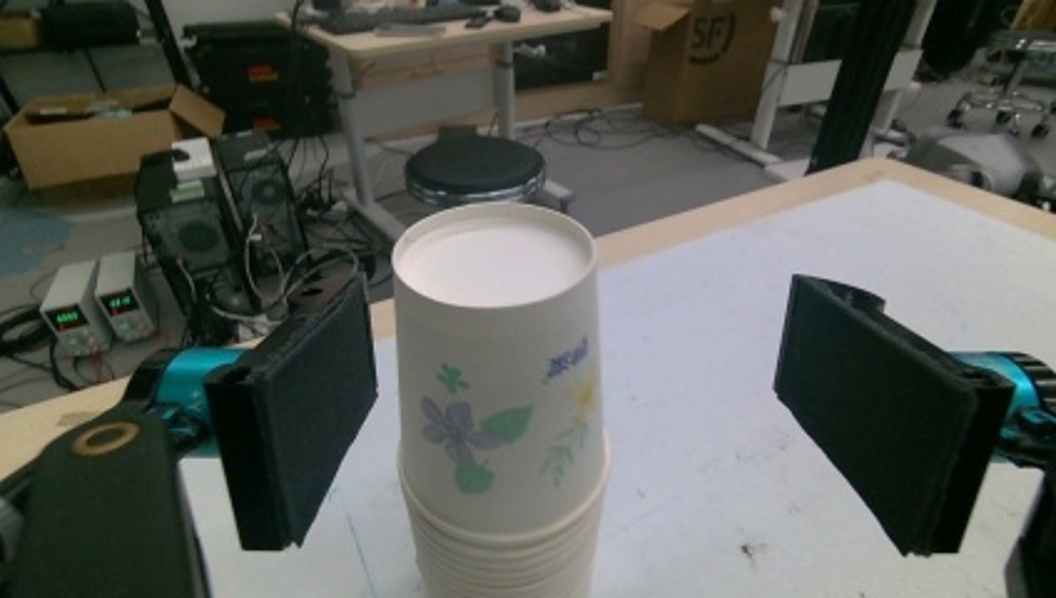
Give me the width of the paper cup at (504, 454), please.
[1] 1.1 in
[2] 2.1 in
2
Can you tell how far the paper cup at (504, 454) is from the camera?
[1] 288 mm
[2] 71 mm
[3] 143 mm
3
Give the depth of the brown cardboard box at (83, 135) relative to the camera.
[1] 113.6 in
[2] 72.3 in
2
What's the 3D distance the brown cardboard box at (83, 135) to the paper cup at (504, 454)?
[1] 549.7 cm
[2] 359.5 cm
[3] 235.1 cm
3
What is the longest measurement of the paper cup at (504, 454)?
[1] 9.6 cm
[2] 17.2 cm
1
